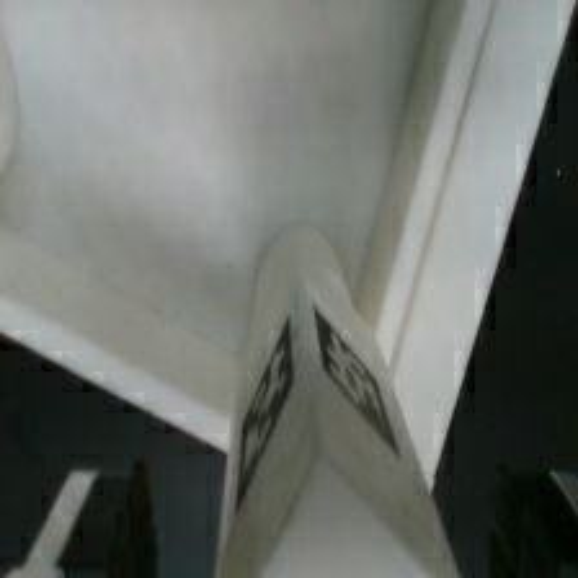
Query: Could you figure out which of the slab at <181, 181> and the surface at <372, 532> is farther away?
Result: The slab at <181, 181> lies farther out.
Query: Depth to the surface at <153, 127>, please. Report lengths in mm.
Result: I'd estimate 132 mm.
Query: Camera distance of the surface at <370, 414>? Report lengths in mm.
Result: The depth is 82 mm.
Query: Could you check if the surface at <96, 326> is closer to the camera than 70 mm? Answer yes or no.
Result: no
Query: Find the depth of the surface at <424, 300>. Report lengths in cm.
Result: The depth is 12.0 cm.
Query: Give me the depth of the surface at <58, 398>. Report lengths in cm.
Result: That's 14.9 cm.
